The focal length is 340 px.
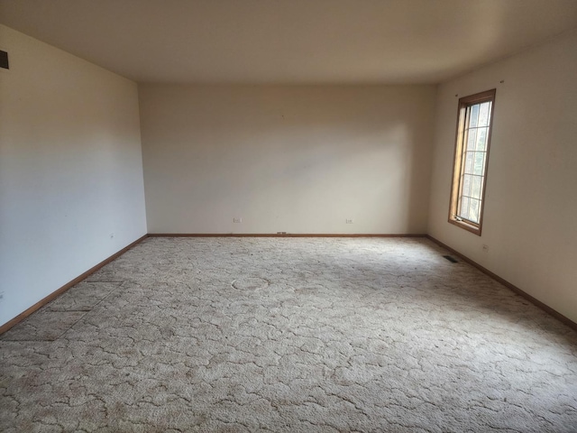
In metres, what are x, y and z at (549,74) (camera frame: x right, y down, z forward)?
(2.51, -1.36, 3.28)

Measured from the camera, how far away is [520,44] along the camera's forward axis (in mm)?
3412

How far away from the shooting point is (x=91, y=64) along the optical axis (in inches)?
168

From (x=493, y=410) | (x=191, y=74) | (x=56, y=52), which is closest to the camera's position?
(x=493, y=410)

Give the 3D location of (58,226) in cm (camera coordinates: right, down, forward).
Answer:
(-245, 11, 363)

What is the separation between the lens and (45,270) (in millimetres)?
3453

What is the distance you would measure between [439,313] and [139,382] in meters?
2.66

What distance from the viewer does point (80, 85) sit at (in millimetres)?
4043

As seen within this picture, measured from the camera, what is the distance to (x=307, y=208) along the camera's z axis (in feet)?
20.1

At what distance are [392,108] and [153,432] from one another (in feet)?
18.4

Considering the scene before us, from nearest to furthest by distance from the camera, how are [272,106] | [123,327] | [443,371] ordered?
[443,371] < [123,327] < [272,106]

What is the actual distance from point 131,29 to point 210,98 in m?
2.82

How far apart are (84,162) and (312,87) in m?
3.67

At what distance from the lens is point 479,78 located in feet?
14.7

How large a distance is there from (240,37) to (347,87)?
3.01 meters

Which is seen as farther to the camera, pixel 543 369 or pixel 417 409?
pixel 543 369

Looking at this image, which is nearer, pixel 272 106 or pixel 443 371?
pixel 443 371

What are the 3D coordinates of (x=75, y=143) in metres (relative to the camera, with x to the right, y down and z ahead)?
(-2.46, -0.84, 3.93)

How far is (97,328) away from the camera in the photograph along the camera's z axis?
296 centimetres

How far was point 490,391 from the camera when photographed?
2.21 metres

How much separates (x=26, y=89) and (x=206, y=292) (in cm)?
259

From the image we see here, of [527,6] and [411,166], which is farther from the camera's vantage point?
[411,166]

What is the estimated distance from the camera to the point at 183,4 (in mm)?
2473
